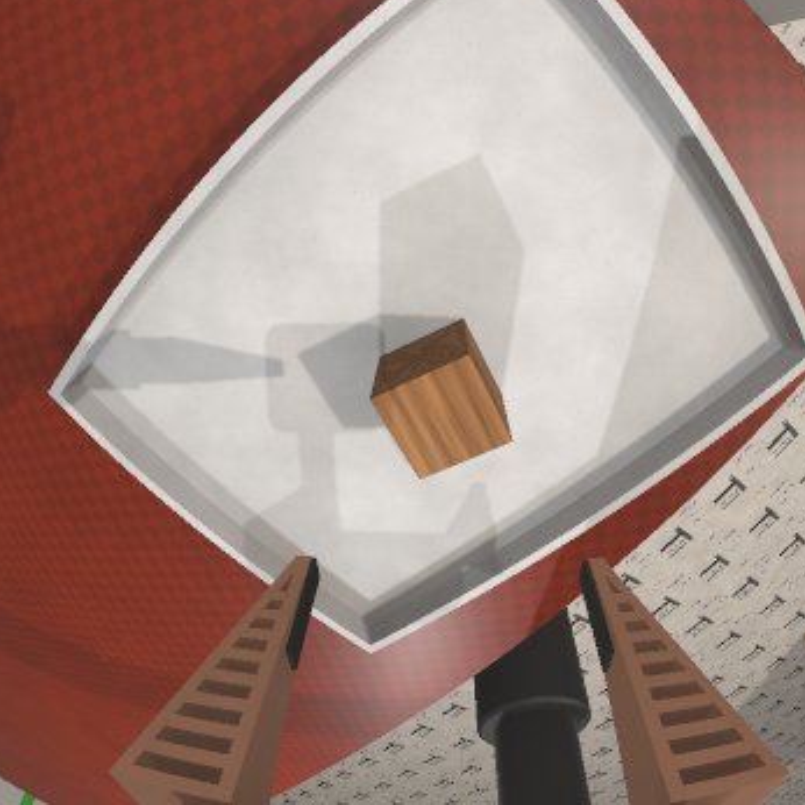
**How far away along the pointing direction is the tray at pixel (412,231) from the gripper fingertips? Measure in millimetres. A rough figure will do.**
120 millimetres

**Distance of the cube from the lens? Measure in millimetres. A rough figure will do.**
206 millimetres

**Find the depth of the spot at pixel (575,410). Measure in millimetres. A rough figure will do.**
257 millimetres

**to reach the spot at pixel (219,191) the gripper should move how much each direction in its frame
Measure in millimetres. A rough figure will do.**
left 96 millimetres / up 90 millimetres / forward 115 millimetres

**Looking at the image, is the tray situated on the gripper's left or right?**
left

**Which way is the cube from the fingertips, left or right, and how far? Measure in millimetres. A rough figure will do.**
left 3 millimetres

